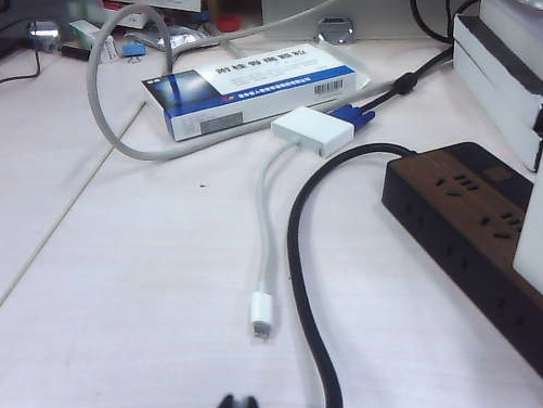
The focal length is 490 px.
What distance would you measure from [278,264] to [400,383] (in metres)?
0.101

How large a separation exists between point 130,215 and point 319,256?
5.43 inches

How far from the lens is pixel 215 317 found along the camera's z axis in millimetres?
268

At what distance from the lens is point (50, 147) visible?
43.2 centimetres

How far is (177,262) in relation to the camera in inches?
12.04

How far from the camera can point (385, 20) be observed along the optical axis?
57.9 centimetres

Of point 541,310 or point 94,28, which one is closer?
point 541,310

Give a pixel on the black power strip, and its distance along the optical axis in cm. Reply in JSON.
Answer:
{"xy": [474, 226], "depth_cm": 26.7}

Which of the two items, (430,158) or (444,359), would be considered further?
(430,158)

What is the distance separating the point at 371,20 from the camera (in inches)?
22.92

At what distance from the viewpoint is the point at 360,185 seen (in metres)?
0.358

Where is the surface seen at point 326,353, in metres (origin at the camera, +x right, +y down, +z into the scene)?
(0.027, 0.073, 0.240)

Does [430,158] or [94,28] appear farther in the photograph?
[94,28]

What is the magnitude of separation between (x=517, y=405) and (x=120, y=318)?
0.201m

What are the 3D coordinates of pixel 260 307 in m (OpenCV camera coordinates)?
(-0.006, 0.055, 0.260)

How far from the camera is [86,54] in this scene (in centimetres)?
59.4

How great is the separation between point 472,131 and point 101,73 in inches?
15.62

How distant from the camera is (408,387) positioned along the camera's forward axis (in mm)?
227
